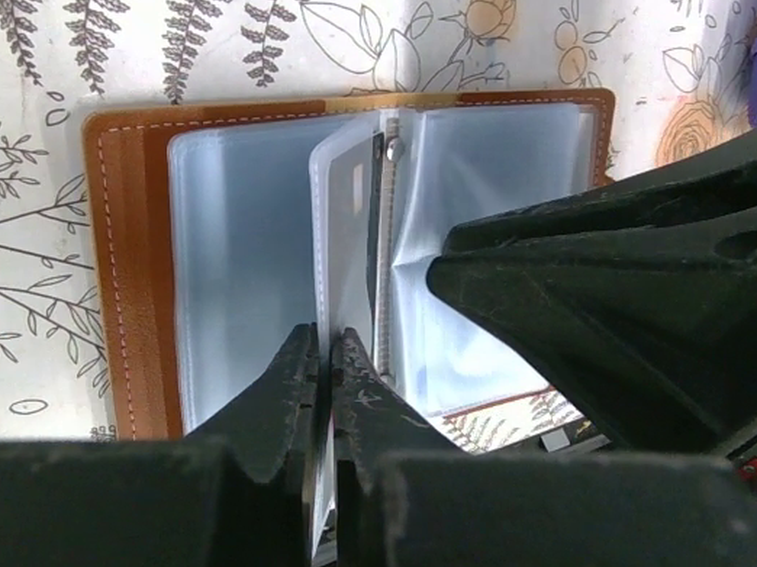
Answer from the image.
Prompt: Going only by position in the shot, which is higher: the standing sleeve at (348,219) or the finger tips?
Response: In the shot, the standing sleeve at (348,219) appears higher than the finger tips.

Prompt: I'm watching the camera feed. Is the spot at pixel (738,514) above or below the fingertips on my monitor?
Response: In the camera image, the spot at pixel (738,514) is below the fingertips.

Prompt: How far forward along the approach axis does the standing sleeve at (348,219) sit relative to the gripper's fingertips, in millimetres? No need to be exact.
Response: Approximately 19 millimetres.

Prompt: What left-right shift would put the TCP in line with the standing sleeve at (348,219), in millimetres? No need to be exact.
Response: Roughly 6 millimetres right for the standing sleeve at (348,219).

